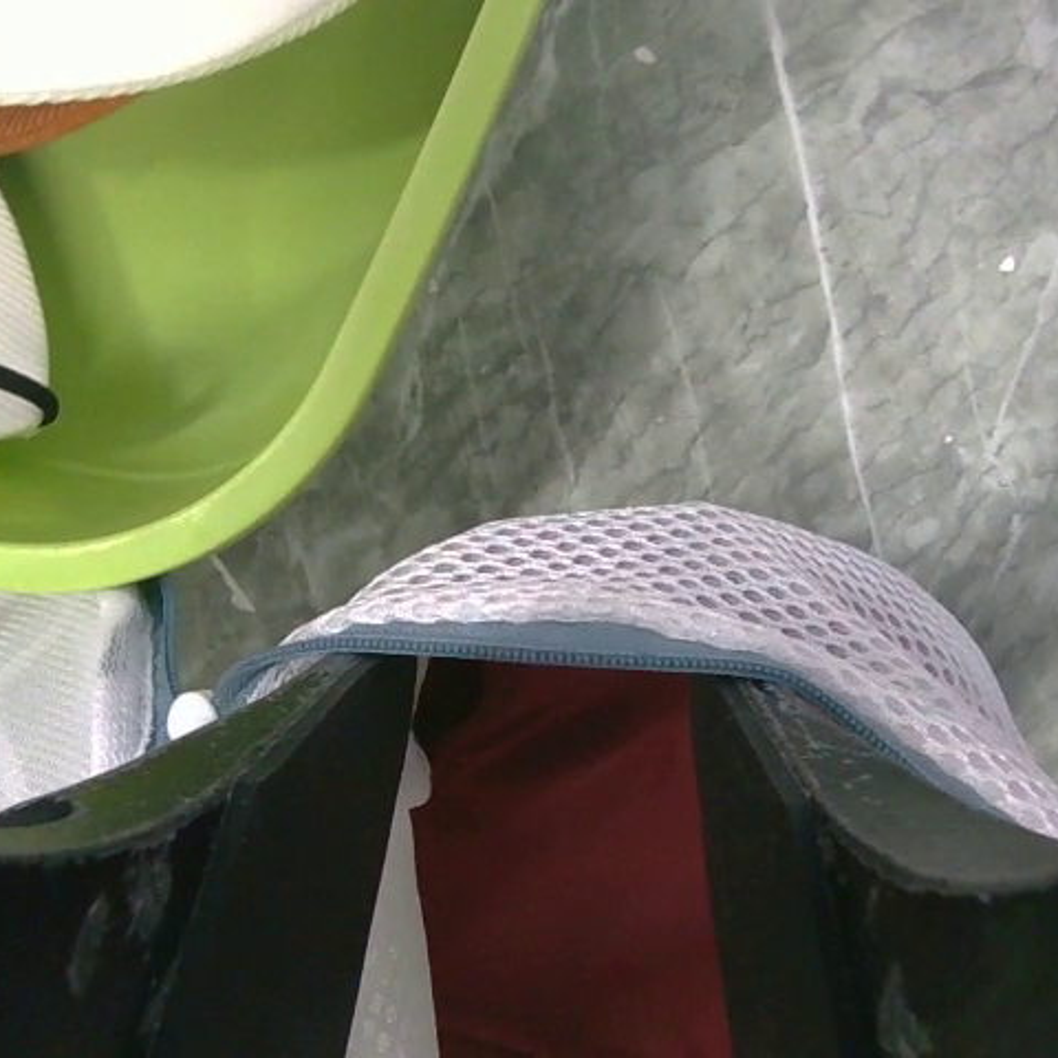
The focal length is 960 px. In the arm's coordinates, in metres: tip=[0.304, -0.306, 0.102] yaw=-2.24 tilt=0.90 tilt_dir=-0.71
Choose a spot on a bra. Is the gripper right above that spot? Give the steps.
Bra: at (558, 882)
Spot straight below the gripper: (549, 646)
Offset right in the image: about 0.004 m
Offset up in the image: about -0.067 m
Image right, in the arm's axes = (cos(yaw), sin(yaw)) = (cos(-2.24), sin(-2.24)) = (-0.620, -0.784)
Image up, in the arm's axes = (-sin(yaw), cos(yaw)) = (0.784, -0.620)
Move = offset right * image right + offset up * image up = 0.004 * (-0.620, -0.784) + (-0.067) * (0.784, -0.620) = (-0.055, 0.038) m
New position = tip + move = (0.304, -0.306) + (-0.055, 0.038) = (0.249, -0.268) m
Length of the move = sqrt((-0.055)^2 + 0.038^2) = 0.067 m
Lined up (within 0.02 m)? 0.067 >= 0.02, so no
